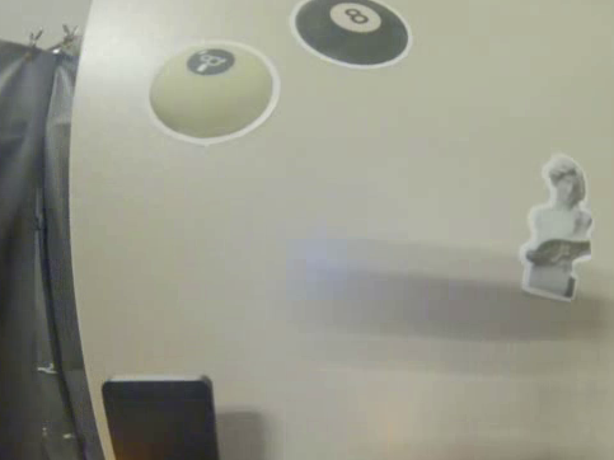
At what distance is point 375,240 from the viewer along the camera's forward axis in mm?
141

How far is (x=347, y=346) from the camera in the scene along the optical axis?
134 millimetres

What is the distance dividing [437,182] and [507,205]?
0.03 meters

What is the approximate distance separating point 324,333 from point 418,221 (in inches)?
2.17

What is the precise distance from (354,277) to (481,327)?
5.2 centimetres

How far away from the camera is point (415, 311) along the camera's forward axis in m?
0.14

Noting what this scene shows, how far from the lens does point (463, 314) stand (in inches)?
5.46

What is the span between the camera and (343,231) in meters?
0.14

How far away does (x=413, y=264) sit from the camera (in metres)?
0.14

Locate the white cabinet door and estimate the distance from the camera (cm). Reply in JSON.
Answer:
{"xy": [418, 234], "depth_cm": 14.2}

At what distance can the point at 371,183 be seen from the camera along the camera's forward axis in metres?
0.14

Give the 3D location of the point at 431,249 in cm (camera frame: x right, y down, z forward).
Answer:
(4.3, 0.6, 14.1)

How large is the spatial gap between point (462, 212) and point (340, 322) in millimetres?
63

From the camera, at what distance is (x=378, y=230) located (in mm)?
141

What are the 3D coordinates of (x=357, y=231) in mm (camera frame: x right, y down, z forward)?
(17, 0, 141)
